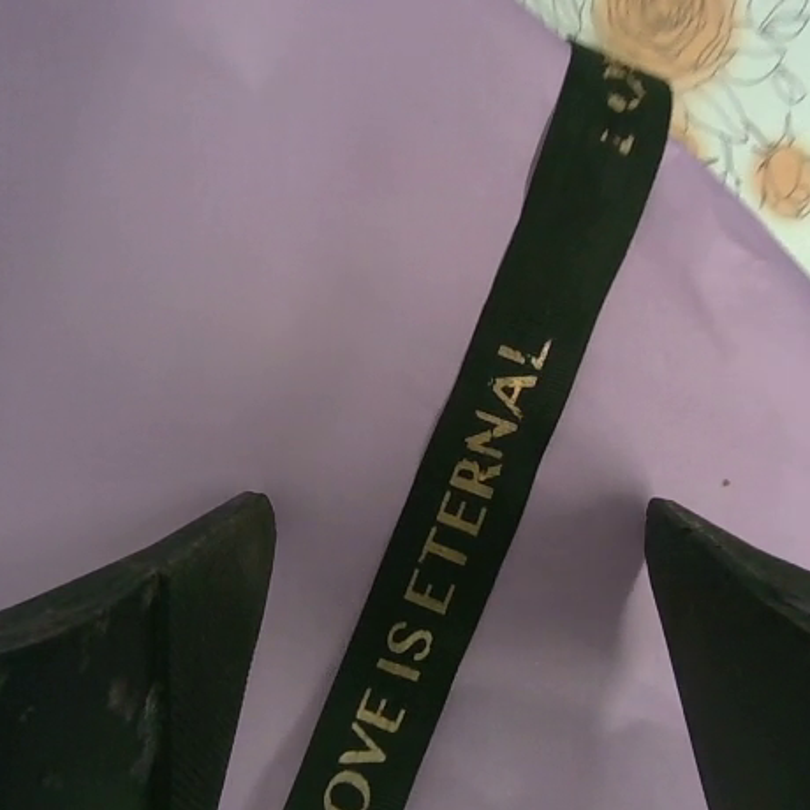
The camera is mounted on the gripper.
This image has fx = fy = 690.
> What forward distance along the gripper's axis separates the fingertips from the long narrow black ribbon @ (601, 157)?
Approximately 51 mm.
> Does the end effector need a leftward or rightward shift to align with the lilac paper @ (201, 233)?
Left.
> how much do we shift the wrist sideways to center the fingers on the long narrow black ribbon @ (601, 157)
29 mm right.
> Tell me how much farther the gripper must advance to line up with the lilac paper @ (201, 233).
Approximately 34 mm.
